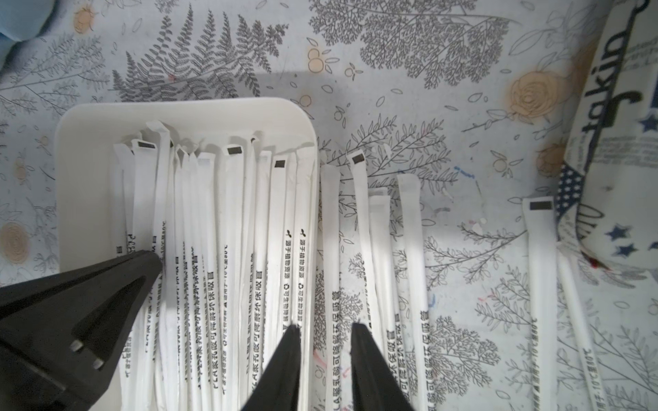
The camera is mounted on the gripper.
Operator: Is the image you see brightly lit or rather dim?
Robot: It's rather dim, with soft, slightly greyish light.
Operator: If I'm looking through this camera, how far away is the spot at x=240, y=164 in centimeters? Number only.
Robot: 17
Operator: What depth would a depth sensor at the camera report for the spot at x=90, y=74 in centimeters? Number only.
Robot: 20
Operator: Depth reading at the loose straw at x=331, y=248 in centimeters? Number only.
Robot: 17
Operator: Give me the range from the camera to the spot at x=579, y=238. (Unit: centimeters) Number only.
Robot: 12
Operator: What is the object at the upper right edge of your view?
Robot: It's a whitish bag or package with dark blue lettering and stars on it.
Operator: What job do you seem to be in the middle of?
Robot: It looks like gathering long, thin paper-wrapped items from the patterned surface into a white container.
